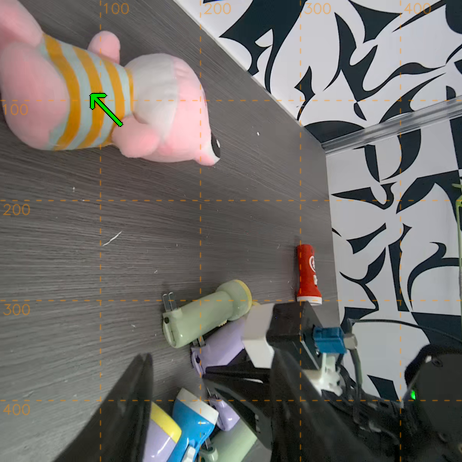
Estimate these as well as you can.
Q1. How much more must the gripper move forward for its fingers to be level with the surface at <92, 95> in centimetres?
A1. Roughly 14.3 centimeters.

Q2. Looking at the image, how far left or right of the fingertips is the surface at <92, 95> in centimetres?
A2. 8.4 centimeters to the left.

